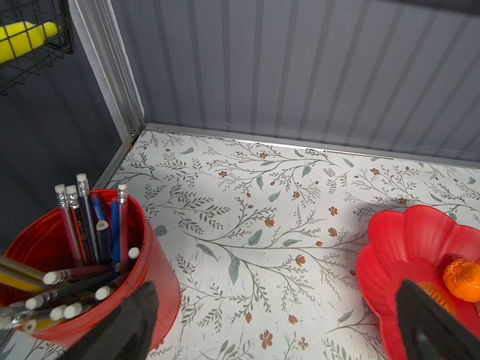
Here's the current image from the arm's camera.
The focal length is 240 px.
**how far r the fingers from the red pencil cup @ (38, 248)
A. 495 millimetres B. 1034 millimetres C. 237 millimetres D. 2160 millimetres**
C

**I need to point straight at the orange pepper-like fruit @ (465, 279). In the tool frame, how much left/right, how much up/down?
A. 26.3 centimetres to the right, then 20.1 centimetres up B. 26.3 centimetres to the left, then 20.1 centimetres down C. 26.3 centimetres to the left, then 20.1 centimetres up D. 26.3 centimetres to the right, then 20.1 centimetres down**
D

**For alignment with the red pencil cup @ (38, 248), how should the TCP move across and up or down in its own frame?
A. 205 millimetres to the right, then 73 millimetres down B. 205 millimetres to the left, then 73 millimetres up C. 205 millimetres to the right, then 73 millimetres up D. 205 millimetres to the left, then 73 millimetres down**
D

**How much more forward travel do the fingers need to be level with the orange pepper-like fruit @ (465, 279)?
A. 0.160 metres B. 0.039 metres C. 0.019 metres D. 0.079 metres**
A

